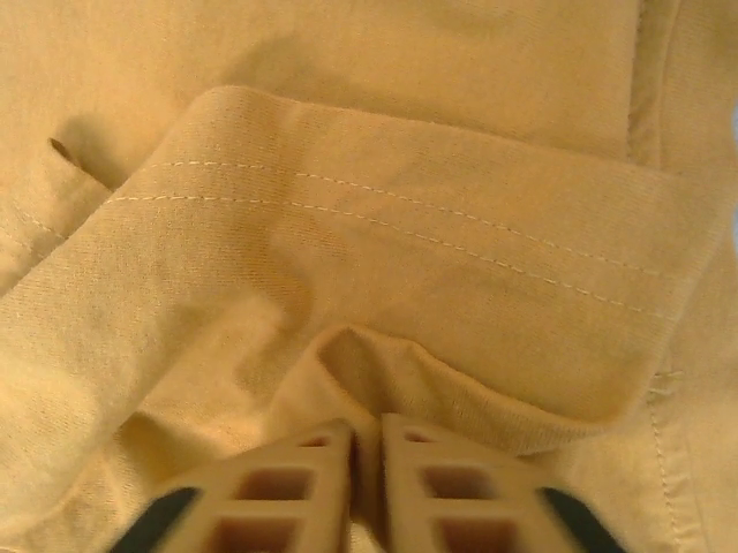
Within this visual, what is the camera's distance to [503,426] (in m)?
0.093

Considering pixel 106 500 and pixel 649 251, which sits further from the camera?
pixel 106 500

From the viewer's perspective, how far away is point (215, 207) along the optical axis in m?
0.097

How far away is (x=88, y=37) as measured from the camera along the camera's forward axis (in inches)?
4.13

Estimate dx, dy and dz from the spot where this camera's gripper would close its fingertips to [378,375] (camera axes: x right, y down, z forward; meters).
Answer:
(0.002, -0.012, 0.006)

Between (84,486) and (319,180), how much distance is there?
0.103 meters

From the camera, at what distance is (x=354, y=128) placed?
0.099 meters

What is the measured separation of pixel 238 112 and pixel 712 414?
12.4 centimetres

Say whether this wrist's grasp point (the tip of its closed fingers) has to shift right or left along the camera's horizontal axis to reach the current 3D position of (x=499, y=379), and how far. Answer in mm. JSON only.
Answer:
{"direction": "right", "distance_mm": 29}

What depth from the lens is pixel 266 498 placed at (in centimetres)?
7.3

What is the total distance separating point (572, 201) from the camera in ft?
0.314

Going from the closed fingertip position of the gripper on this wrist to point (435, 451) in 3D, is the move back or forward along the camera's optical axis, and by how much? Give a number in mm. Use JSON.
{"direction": "back", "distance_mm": 18}

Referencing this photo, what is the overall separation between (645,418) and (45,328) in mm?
134

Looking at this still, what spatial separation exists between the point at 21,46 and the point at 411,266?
0.350ft

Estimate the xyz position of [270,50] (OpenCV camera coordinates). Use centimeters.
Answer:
(-2.1, -5.0, 10.0)

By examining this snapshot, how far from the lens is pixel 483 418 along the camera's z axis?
9.4 cm

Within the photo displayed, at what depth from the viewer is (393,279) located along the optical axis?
0.103 metres

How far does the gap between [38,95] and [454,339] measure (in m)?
0.115

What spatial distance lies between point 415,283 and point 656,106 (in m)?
0.062

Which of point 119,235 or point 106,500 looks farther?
point 106,500

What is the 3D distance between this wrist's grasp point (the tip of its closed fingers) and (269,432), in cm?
2.6

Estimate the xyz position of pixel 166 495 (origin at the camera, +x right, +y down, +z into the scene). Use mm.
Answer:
(-28, 31, 63)

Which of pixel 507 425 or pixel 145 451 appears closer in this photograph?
pixel 507 425

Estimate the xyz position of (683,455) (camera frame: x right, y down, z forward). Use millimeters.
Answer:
(72, 41, 102)

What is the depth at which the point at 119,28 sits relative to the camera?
104 mm
